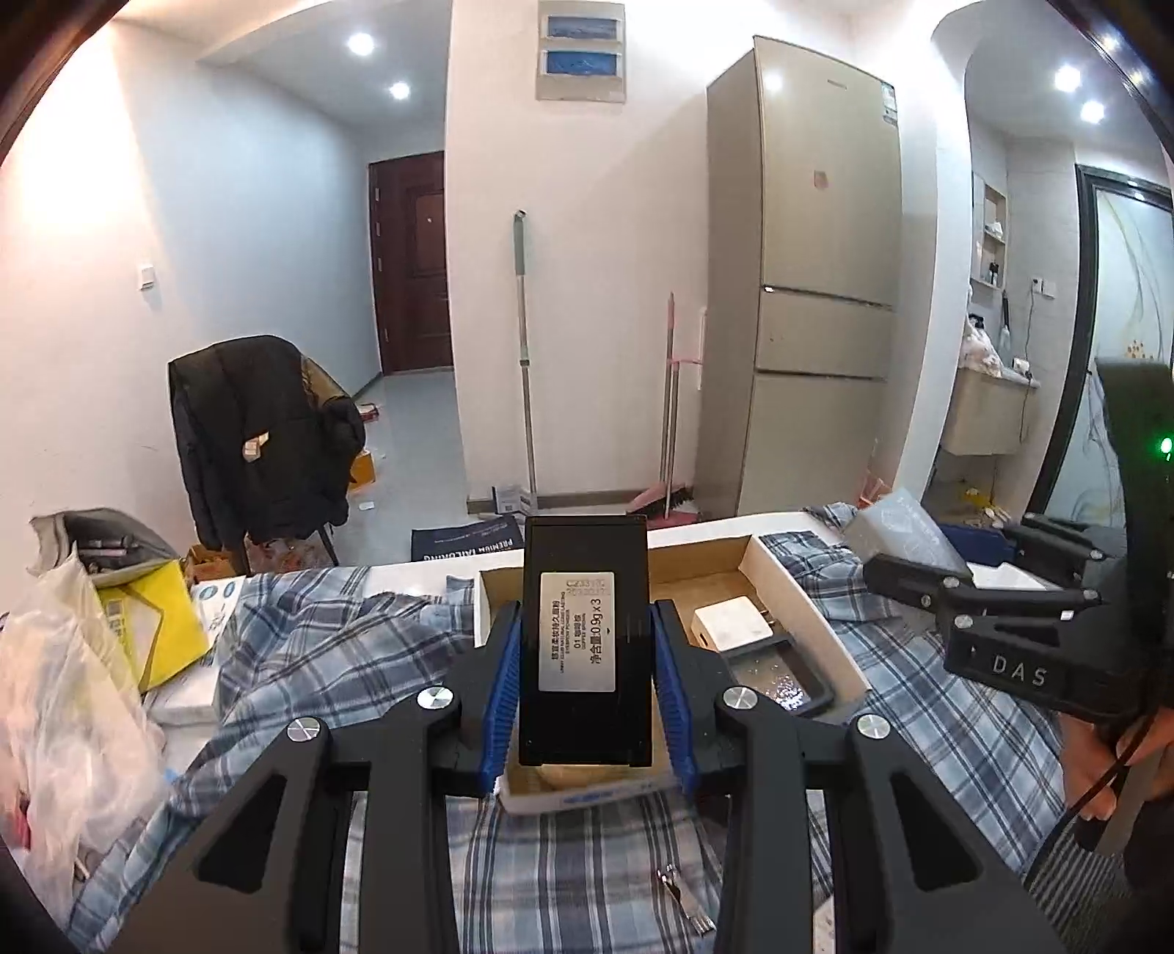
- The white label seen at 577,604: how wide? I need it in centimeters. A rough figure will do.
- 2 centimeters, roughly.
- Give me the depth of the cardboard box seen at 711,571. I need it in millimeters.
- Close to 386 millimeters.
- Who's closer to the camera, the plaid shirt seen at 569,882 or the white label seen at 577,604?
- The white label.
